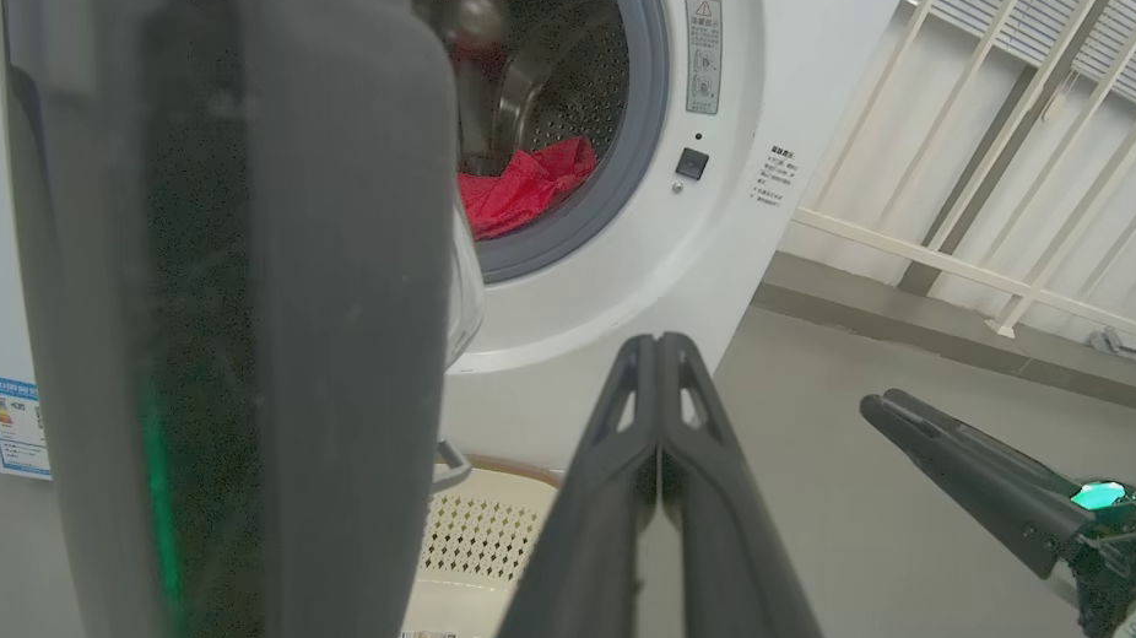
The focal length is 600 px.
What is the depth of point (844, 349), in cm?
127.7
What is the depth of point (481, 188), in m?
0.530
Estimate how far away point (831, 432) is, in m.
1.011
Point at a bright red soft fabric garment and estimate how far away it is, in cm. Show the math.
Location: (545, 173)
Opposite edges: (517, 151), (541, 213)
Apparent size = sqrt((541 - 517)^2 + (213 - 151)^2) = 66 px
Actual size: about 6.0 cm
Distance = focal length * actual size / apparent size = 600 * 6.0 / 66 = 54.5 cm
